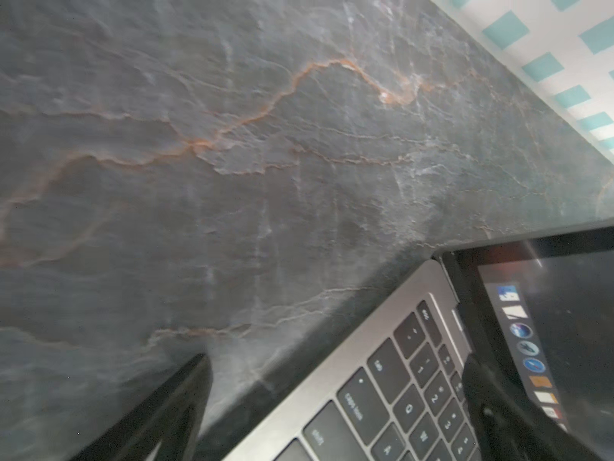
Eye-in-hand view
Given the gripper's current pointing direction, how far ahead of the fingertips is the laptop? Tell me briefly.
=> 26 millimetres or so.
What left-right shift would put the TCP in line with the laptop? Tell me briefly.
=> Maybe 109 millimetres right.
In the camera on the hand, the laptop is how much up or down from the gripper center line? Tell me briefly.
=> Around 3 millimetres up, I think.
